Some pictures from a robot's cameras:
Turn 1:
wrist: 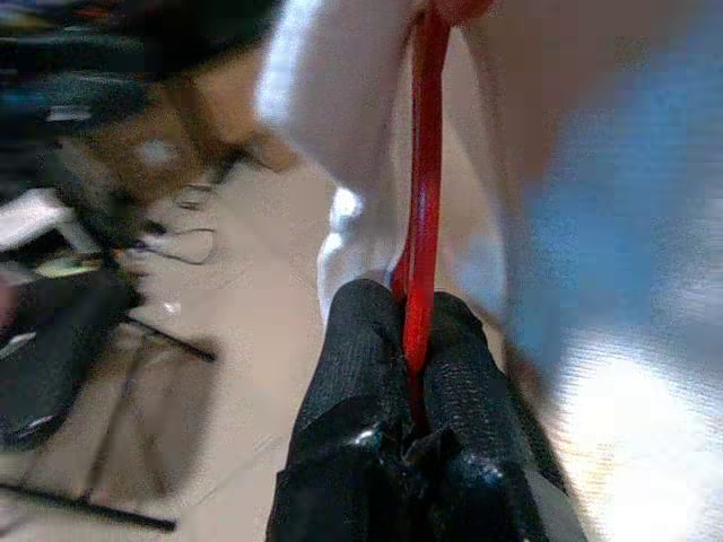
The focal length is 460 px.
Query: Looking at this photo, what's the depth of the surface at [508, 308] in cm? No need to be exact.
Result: 9 cm
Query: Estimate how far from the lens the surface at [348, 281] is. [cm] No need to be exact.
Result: 9 cm
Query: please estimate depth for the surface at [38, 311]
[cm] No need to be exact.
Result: 86 cm
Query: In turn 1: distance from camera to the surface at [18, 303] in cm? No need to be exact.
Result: 88 cm
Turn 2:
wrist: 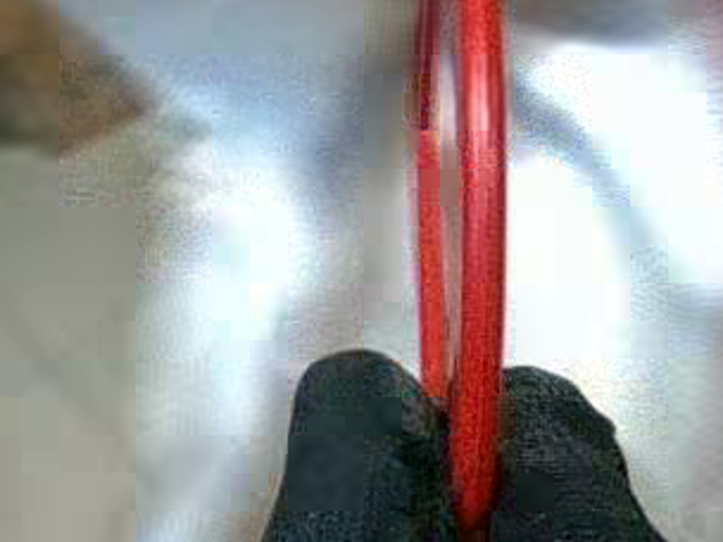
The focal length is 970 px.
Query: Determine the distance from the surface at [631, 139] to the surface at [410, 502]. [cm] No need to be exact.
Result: 9 cm
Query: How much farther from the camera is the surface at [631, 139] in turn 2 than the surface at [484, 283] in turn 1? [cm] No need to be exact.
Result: 4 cm
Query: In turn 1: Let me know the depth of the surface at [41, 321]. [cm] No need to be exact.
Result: 85 cm
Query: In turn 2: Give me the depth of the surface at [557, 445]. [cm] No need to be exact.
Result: 8 cm
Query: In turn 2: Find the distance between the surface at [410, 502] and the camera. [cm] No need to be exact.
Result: 7 cm
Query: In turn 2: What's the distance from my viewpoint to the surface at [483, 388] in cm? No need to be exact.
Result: 7 cm
